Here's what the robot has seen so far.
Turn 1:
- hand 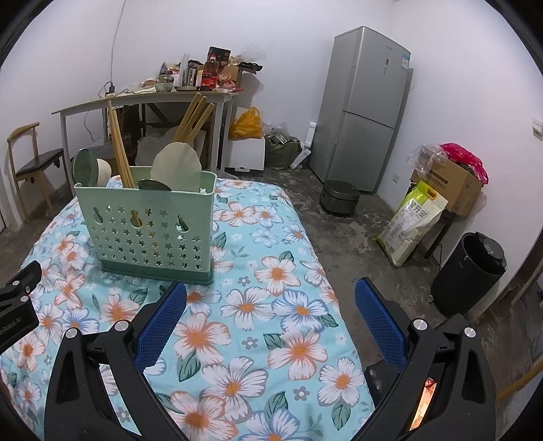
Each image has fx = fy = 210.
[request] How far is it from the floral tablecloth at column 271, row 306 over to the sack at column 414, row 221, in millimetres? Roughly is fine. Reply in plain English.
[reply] Measured point to point, the floral tablecloth at column 271, row 306 and the sack at column 414, row 221 are 1121 mm apart.
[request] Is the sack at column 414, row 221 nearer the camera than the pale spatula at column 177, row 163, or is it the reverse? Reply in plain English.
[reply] Of the sack at column 414, row 221 and the pale spatula at column 177, row 163, the camera is closer to the pale spatula.
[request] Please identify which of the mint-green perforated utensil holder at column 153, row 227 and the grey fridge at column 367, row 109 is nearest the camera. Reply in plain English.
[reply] Looking at the mint-green perforated utensil holder at column 153, row 227 and the grey fridge at column 367, row 109, what sits nearer the lens is the mint-green perforated utensil holder.
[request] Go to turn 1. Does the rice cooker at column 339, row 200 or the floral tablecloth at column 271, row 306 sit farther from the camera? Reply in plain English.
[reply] Between the rice cooker at column 339, row 200 and the floral tablecloth at column 271, row 306, the one lying at greater depth is the rice cooker.
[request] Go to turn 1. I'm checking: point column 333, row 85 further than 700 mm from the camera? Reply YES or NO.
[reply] YES.
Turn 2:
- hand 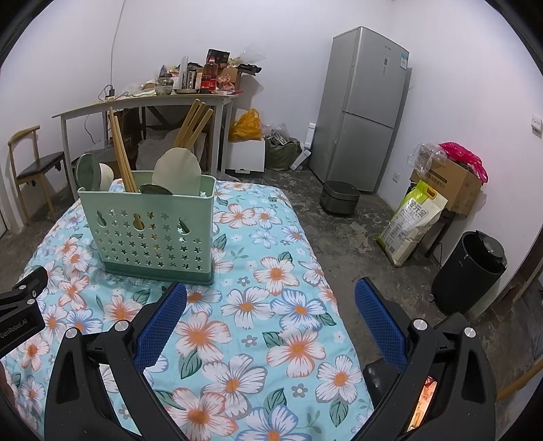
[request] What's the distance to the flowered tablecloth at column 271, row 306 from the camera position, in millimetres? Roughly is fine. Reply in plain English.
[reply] Measured from the camera, the flowered tablecloth at column 271, row 306 is 253 mm away.
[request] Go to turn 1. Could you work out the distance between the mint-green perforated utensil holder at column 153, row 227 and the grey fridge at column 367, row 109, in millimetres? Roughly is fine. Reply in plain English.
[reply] The mint-green perforated utensil holder at column 153, row 227 and the grey fridge at column 367, row 109 are 1911 mm apart.
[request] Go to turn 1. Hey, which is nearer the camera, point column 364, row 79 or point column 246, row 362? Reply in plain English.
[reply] Comparing point column 364, row 79 with point column 246, row 362, the nearer to the camera is point column 246, row 362.
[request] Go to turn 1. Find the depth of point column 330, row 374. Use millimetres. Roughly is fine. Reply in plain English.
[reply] Seen from the camera, point column 330, row 374 lies at a depth of 179 mm.
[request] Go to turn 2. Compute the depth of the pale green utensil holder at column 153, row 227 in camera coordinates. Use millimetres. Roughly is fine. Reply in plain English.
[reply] Measured from the camera, the pale green utensil holder at column 153, row 227 is 210 mm away.
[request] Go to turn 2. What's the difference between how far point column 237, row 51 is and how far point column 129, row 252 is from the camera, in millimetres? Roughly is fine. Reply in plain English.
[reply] Depth-wise, point column 237, row 51 exceeds point column 129, row 252 by 1334 mm.
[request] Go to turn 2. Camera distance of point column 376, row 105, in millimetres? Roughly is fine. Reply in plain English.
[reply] The distance from the camera to point column 376, row 105 is 1476 mm.
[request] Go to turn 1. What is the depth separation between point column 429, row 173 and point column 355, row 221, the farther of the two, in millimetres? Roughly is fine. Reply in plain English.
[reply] Along the optical axis, point column 355, row 221 is offset behind point column 429, row 173 by 464 mm.
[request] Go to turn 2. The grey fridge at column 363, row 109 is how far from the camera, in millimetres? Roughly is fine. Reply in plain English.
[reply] The z-distance from the camera to the grey fridge at column 363, row 109 is 1493 mm.
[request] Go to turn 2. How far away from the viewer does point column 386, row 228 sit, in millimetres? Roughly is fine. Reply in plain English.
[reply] Point column 386, row 228 lies at roughly 1187 mm from the camera.
